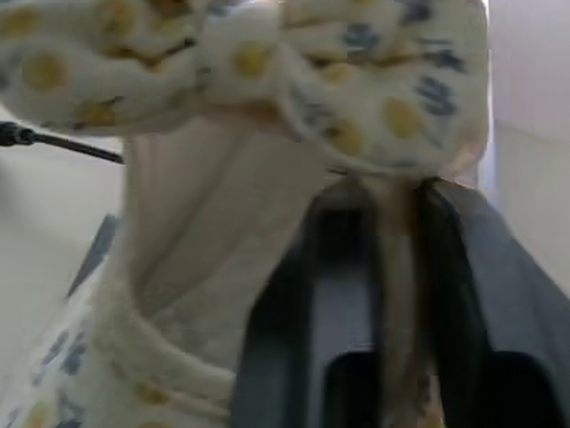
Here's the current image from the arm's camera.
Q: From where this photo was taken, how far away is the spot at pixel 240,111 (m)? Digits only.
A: 0.085
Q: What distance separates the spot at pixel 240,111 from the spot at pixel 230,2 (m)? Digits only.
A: 0.016
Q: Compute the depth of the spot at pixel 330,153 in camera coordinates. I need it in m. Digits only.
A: 0.081
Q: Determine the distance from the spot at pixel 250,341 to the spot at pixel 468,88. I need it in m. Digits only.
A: 0.046
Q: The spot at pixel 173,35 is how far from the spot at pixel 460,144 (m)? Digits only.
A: 0.043
